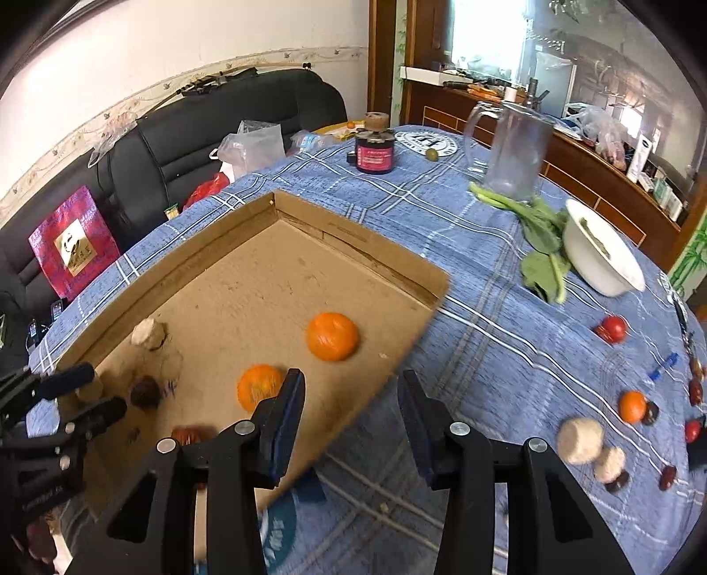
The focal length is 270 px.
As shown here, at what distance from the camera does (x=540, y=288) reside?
0.209 m

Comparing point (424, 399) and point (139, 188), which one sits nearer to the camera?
point (424, 399)

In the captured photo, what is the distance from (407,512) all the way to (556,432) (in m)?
0.128

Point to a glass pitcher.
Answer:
[513,151]

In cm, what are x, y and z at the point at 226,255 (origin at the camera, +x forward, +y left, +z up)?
(25.3, 12.5, 5.0)

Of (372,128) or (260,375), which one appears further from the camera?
(372,128)

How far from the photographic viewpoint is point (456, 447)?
0.068 m

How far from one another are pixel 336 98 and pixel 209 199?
1.111 metres

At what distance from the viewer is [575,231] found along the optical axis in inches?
8.68

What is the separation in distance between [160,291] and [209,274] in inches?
2.09

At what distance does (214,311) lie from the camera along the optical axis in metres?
0.210

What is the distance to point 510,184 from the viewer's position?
302 millimetres

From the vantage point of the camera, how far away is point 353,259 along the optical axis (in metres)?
0.244

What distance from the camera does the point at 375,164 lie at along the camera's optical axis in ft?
1.140

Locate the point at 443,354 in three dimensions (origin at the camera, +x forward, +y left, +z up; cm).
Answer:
(19.2, -7.0, -3.7)

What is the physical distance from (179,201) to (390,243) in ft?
3.153

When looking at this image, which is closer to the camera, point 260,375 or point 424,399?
point 424,399

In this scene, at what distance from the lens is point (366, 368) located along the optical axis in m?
0.182
